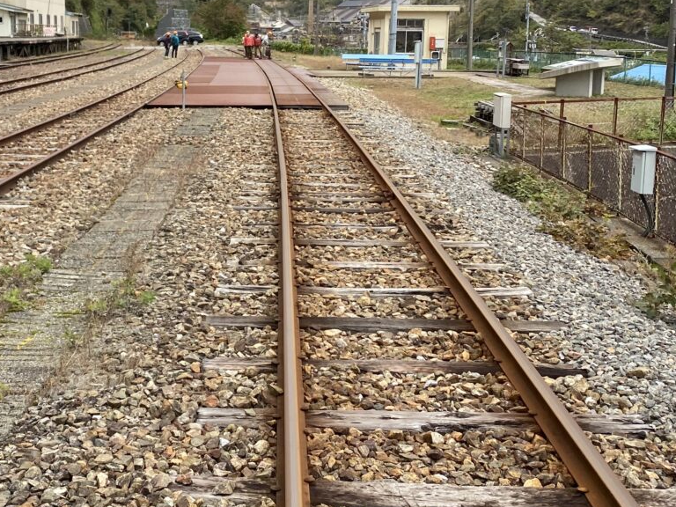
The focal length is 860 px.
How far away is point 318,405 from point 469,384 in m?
0.91

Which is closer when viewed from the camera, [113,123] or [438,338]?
[438,338]

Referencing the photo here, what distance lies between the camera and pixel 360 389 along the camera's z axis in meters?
4.87

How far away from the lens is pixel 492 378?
16.7 feet

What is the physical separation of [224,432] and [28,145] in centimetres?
984

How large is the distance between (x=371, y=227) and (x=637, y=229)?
11.7 ft

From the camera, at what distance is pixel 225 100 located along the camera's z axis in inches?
816

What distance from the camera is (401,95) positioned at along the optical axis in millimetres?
26710

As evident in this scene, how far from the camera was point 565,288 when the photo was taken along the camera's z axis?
23.4 feet

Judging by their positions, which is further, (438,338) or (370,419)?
(438,338)

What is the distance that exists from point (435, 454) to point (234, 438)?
0.94 m

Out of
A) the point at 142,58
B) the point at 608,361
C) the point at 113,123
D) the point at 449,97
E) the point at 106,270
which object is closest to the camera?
the point at 608,361

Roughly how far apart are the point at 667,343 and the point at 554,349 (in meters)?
0.91

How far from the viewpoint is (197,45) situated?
239 feet

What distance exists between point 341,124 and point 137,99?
7.08m

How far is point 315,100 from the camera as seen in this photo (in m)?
21.4

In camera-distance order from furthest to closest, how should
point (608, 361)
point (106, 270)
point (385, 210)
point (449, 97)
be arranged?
1. point (449, 97)
2. point (385, 210)
3. point (106, 270)
4. point (608, 361)

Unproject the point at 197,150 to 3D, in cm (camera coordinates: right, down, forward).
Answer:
(-219, -161, 1323)

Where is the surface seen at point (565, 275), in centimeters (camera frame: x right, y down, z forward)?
(189, 17, 755)

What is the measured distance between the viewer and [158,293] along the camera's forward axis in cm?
628

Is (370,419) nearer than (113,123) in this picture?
Yes

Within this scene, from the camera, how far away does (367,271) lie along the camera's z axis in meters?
7.11

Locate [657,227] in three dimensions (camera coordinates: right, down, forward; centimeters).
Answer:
(373, -34, 1066)
